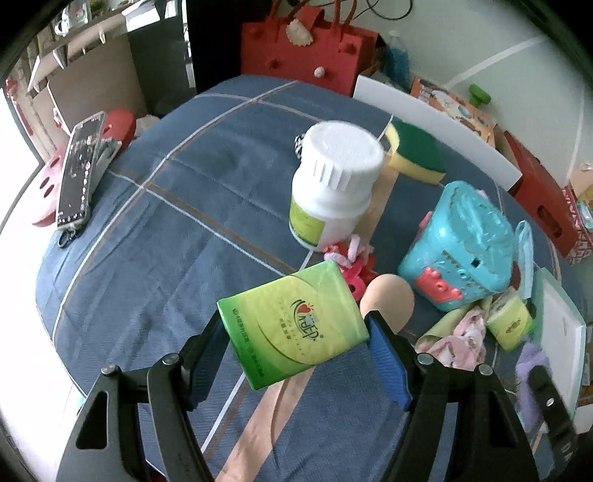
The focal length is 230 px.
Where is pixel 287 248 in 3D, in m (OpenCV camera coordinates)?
(-0.007, -0.006, 0.197)

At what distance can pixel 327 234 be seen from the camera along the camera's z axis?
0.546 ft

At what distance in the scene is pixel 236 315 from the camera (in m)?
0.098

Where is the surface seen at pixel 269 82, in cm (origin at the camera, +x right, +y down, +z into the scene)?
(-5.0, -32.8, 34.1)

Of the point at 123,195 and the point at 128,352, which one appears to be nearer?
the point at 128,352

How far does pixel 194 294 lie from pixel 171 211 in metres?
0.091

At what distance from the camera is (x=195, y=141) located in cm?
23.8

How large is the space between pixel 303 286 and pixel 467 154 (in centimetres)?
45.8

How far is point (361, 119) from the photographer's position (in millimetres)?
300

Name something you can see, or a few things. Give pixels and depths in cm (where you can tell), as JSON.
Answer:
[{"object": "phone", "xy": [80, 171]}, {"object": "white bottle", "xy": [334, 185], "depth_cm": 12.5}, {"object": "teal toy basket", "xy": [460, 245], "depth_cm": 11.8}, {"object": "green tissue pack", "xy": [293, 324], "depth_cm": 10.0}, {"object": "blue checked cloth", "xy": [167, 223], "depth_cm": 19.5}]

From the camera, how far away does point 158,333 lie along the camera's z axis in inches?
6.05

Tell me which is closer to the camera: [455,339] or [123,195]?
[455,339]

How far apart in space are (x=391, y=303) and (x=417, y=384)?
9.8 centimetres

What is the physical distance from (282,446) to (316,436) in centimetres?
2.7

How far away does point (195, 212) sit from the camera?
20.4cm

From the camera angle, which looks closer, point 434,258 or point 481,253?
point 481,253

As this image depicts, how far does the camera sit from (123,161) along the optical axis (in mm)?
226

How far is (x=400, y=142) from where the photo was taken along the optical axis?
0.239m
